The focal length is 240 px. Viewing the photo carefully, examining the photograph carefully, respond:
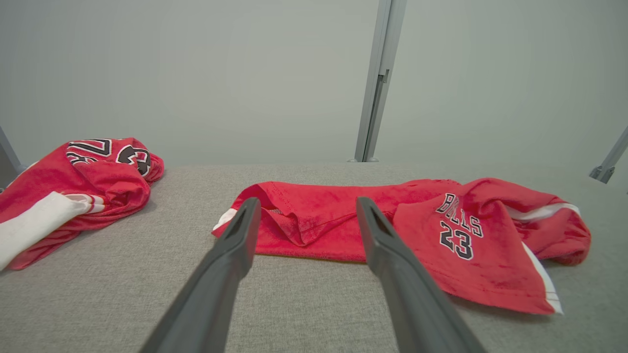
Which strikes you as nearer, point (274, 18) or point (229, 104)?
point (274, 18)

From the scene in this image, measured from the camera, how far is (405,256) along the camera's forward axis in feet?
0.237

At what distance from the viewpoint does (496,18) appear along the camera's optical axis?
614 millimetres

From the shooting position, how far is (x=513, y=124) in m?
0.779

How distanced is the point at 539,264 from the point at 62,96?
912 millimetres

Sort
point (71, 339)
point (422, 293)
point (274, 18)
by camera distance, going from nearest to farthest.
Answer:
point (422, 293) → point (71, 339) → point (274, 18)

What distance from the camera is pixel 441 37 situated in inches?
24.58

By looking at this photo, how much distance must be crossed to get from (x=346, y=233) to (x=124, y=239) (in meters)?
0.225

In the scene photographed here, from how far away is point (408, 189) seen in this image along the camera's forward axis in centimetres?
28.1

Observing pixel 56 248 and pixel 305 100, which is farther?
pixel 305 100

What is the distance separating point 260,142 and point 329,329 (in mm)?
579

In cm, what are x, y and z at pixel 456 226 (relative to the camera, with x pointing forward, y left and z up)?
(23.3, -13.9, -5.5)

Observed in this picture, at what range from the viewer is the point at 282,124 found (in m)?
0.681

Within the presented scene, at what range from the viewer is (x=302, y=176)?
0.389 m

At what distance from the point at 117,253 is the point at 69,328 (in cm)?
7.1

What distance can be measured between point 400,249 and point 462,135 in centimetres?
84.8

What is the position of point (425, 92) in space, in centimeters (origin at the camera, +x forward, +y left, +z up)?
(69.5, -32.2, 21.7)

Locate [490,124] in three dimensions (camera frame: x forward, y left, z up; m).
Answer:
(0.769, -0.569, 0.143)

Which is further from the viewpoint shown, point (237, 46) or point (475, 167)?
point (237, 46)

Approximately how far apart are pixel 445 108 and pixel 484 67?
0.476 ft

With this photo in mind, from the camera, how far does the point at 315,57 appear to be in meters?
0.608

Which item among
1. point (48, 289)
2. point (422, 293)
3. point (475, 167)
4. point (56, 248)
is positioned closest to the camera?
point (422, 293)

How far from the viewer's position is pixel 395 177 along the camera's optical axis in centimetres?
39.8
